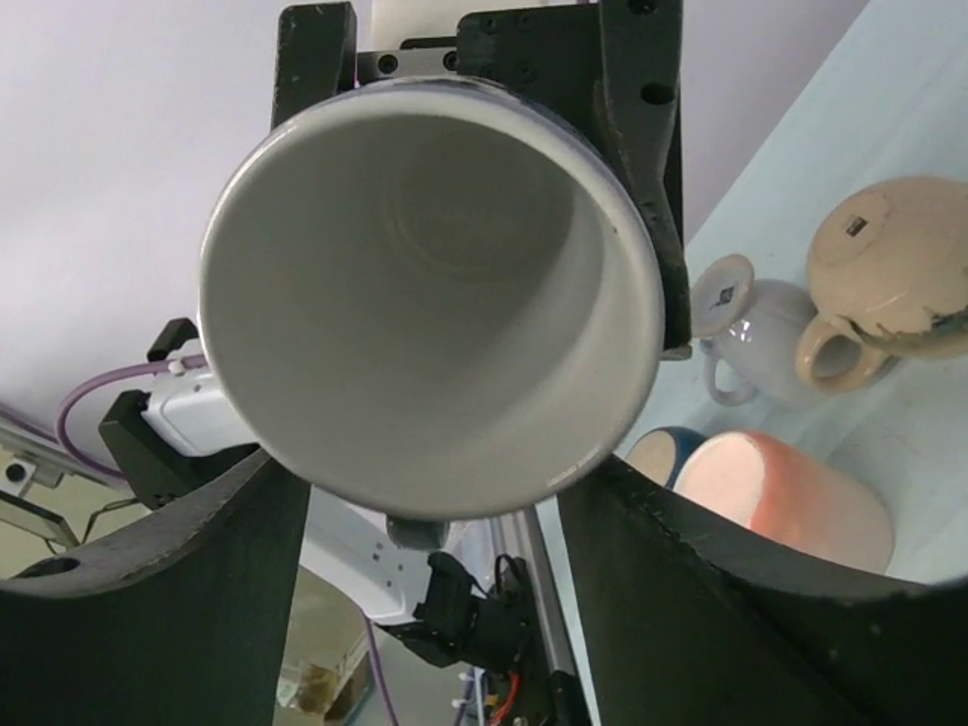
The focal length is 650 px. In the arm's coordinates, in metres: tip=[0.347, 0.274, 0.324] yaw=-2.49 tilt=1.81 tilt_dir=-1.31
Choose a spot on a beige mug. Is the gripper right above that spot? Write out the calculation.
Beige mug: pixel (921, 257)
Where the gripper would land: right of the picture
Error right in the picture ≈ 0.127 m (as if seen from straight overhead; perspective puts the point's pixel left of the landing spot)
Error up in the picture ≈ 0.204 m
Picture right, in the arm's axes = (cos(yaw), sin(yaw)) = (cos(-2.49), sin(-2.49)) = (-0.795, -0.606)
Picture up, in the arm's axes = (-sin(yaw), cos(yaw)) = (0.606, -0.795)
Move = error right * picture right + error up * picture up = 0.127 * (-0.795, -0.606) + 0.204 * (0.606, -0.795) = (0.023, -0.239) m
New position = tip + move = (0.347, 0.274) + (0.023, -0.239) = (0.370, 0.035) m
Distance to move = sqrt(0.023^2 + (-0.239)^2) = 0.240 m
Lined up (within 0.02 m)? 0.240 >= 0.02, so no
